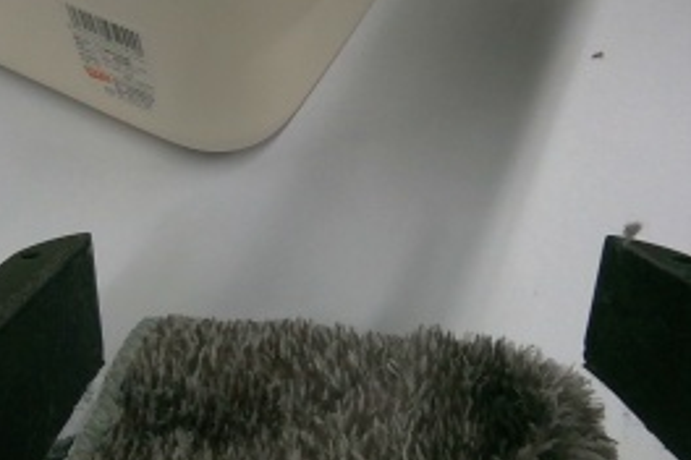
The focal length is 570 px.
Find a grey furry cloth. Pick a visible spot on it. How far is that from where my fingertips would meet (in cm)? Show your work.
Where the fingertips would meet: pixel (342, 260), depth ≈ 11.4 cm
Grey furry cloth: pixel (276, 427), depth ≈ 12.8 cm
Forward = object depth - fingertip depth = 12.8 - 11.4 = 1.4 cm
Right of the fingertips ≈ -1.4 cm
Down from the fingertips ≈ 3.9 cm
Total distance = √(forward² + right² + down²) = √(1.4² + (-1.4)² + 3.9²) = 4.4 cm
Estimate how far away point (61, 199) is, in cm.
20.6
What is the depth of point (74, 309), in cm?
8.7
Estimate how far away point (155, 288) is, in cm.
19.1
